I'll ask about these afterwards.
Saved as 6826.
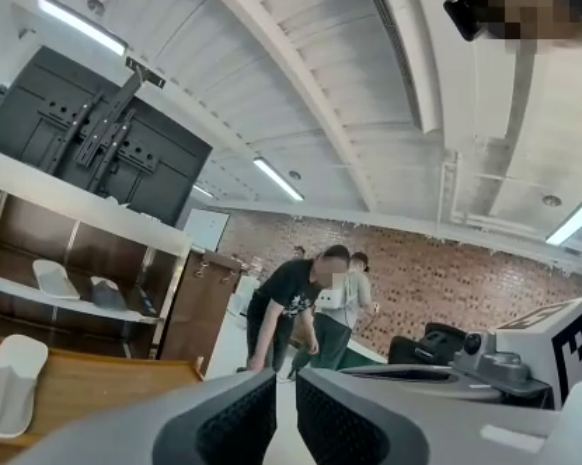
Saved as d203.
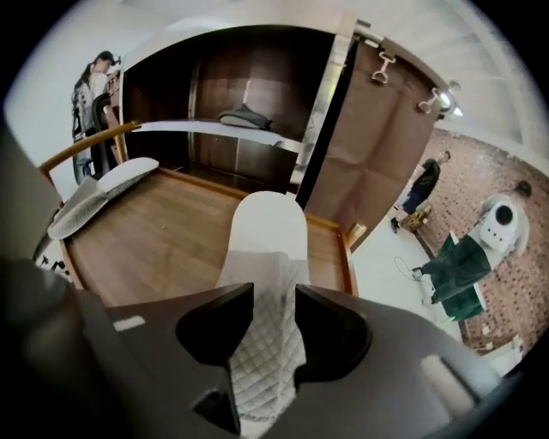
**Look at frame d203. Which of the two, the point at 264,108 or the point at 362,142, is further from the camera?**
The point at 264,108.

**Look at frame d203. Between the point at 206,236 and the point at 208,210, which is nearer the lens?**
The point at 206,236.

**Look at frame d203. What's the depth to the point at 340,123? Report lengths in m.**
0.21m.

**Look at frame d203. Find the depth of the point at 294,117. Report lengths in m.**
0.53m.

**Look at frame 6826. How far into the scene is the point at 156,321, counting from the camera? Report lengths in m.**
0.59m.

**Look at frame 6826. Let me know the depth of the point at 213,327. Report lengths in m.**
0.80m.

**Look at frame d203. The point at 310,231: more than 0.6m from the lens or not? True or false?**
False.

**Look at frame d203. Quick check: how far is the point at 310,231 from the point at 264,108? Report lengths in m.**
0.65m.

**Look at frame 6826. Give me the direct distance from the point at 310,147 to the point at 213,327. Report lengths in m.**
3.15m.

